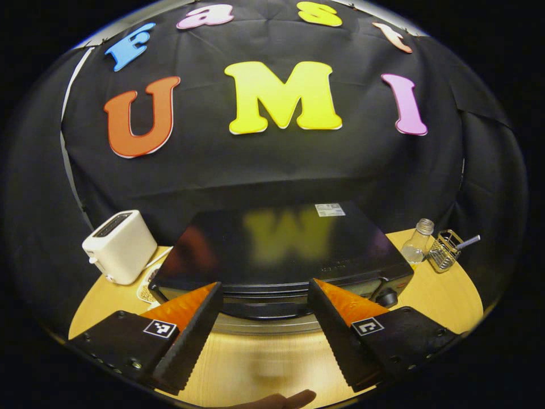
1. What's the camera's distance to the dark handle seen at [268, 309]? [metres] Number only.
0.16
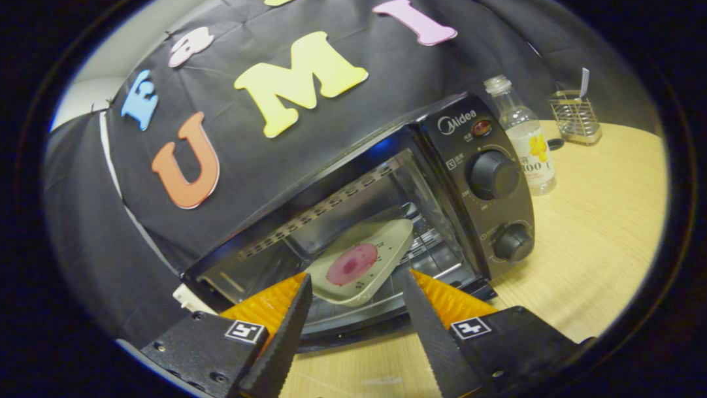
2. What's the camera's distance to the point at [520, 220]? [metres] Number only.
0.14
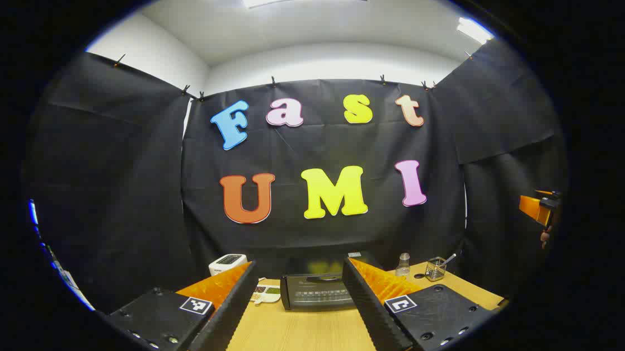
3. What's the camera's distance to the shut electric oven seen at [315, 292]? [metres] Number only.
0.46
